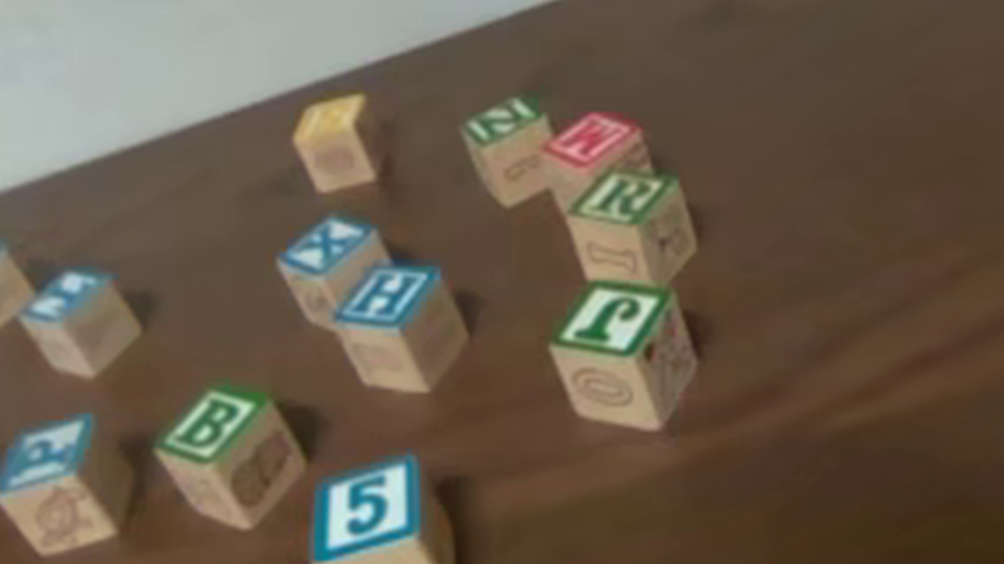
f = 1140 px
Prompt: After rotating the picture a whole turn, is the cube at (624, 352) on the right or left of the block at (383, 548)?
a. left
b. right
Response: b

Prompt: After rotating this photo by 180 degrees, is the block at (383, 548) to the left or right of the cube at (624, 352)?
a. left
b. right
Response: b

